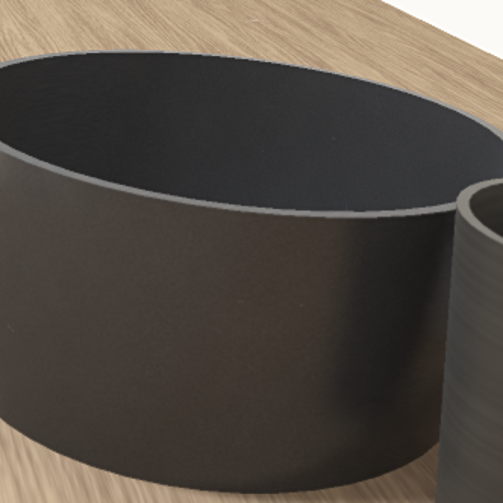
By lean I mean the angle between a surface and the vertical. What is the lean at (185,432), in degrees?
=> 8
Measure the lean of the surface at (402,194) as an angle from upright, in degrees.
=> 3
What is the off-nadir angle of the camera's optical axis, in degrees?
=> 69
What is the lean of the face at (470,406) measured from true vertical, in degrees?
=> 7
